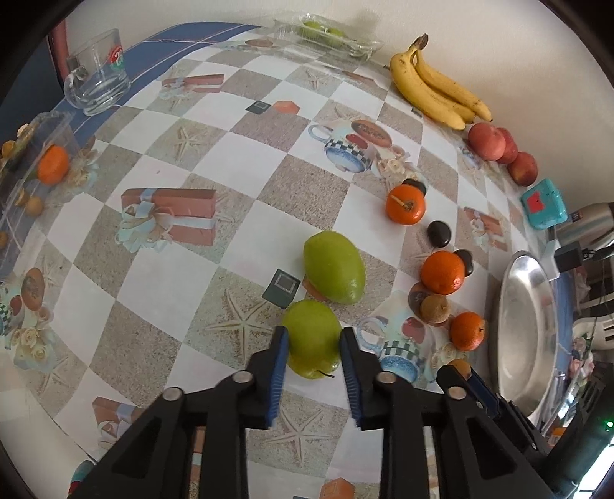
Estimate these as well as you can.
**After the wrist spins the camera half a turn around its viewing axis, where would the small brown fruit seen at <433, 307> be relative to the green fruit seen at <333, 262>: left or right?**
left

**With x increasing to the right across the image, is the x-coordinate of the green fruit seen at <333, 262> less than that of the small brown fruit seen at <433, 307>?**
yes

